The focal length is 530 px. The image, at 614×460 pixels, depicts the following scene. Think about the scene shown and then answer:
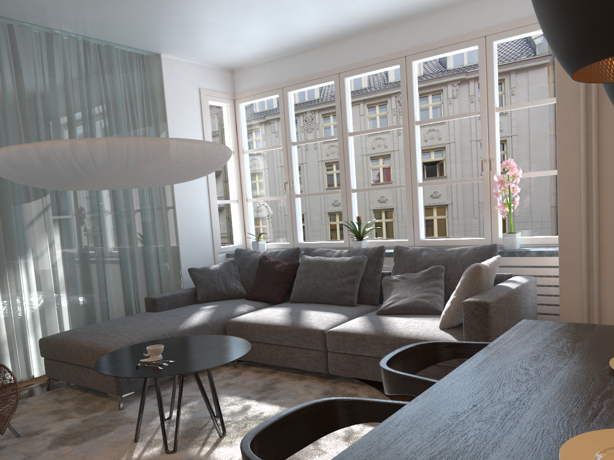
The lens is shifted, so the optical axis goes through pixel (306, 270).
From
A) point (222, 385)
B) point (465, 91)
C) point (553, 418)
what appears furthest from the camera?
point (465, 91)

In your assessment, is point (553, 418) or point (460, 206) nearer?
point (553, 418)

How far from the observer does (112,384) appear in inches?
136

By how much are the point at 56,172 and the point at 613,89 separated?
2.57m

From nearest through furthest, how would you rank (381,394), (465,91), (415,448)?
(415,448)
(381,394)
(465,91)

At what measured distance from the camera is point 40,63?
163 inches

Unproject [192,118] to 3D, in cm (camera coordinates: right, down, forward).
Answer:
(-116, -153, 536)

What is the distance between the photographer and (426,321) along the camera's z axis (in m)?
3.46

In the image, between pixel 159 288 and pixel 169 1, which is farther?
pixel 159 288

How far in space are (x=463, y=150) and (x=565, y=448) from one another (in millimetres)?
60583

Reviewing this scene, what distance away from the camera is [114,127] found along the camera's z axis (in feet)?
15.3

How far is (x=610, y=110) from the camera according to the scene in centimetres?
291

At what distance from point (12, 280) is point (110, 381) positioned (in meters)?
1.26

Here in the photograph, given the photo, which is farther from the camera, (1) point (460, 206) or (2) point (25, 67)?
(1) point (460, 206)

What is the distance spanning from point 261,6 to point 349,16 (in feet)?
2.57

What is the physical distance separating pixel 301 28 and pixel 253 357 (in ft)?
9.37

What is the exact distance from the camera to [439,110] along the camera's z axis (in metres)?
58.8

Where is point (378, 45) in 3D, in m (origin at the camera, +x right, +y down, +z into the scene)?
(0.63, -2.00, 4.72)

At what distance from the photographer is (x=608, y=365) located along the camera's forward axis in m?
1.61

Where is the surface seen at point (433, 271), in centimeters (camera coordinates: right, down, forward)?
(92, 1, 385)

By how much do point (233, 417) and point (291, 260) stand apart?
1.95 m

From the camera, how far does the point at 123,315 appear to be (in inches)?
187

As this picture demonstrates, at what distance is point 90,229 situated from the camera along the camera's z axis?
4490mm
